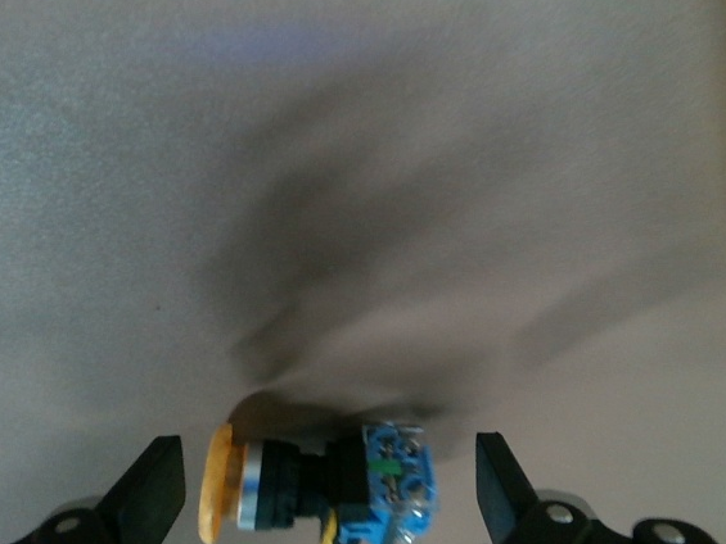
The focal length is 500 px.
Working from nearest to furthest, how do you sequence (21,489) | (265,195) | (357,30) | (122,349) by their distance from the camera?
(357,30) → (265,195) → (122,349) → (21,489)

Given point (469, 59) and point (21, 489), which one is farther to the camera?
point (21, 489)

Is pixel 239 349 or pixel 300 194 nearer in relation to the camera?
pixel 300 194

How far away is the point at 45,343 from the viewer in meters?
0.159

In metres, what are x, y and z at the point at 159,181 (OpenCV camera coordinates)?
(-0.054, -0.024, 0.132)

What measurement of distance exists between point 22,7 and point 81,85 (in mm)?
19

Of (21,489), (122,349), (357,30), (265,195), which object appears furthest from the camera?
(21,489)

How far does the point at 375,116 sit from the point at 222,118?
3.8 centimetres

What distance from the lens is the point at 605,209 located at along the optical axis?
0.142 meters

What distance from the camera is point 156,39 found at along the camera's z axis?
113mm

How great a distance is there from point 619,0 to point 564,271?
74 millimetres

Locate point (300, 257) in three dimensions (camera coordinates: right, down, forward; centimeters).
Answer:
(-1.8, -0.4, 14.6)

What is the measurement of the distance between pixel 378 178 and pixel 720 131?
0.092 metres

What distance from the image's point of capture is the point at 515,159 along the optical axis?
5.22 inches

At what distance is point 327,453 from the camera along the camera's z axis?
0.176 meters

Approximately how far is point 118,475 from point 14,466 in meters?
0.038

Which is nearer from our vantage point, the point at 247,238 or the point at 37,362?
the point at 247,238

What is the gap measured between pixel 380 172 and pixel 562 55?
0.053 metres

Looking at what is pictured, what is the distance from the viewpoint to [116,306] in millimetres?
152

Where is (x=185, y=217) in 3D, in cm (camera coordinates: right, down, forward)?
(-4.9, -1.5, 13.7)

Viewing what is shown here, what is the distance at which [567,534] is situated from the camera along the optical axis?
0.098 m

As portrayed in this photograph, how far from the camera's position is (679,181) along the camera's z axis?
0.138 meters

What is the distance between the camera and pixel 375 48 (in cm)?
11.6
